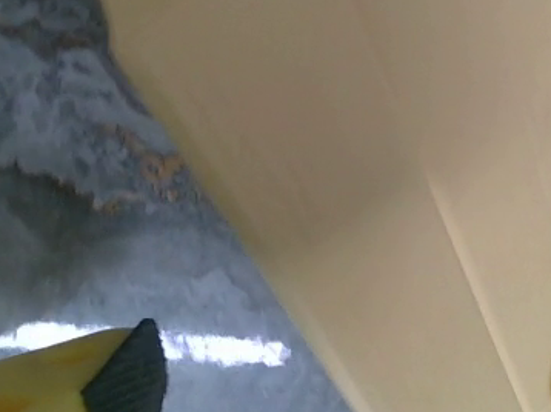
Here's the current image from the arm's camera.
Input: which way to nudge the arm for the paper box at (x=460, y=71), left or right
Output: Going by the photo, right.
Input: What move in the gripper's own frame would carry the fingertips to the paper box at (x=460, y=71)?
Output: Move the gripper 2.2 centimetres right, 3.0 centimetres up and 4.9 centimetres forward.
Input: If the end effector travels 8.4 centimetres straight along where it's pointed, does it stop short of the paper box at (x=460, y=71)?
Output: No.
